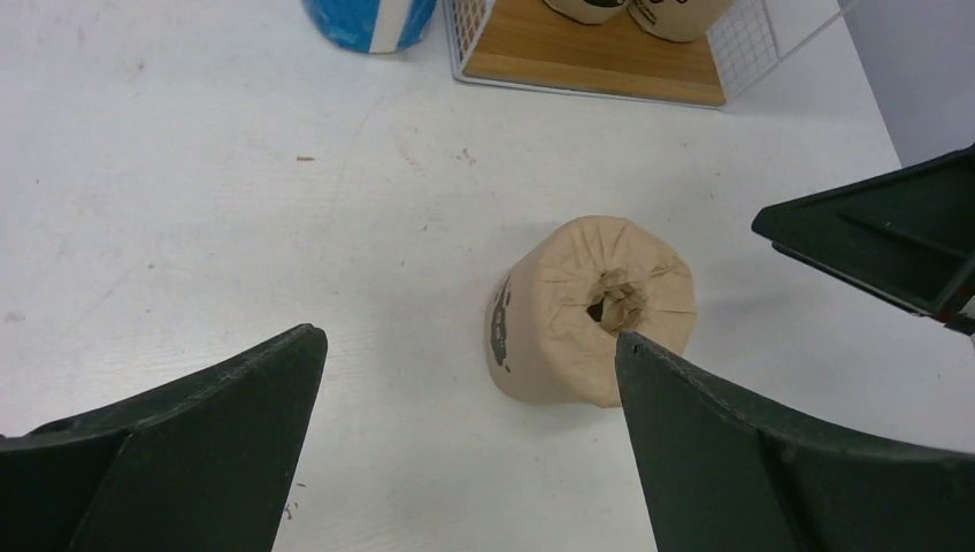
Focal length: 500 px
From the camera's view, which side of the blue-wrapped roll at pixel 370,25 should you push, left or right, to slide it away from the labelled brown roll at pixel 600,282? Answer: right
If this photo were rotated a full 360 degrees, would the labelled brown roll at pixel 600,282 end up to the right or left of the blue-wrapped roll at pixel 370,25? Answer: right
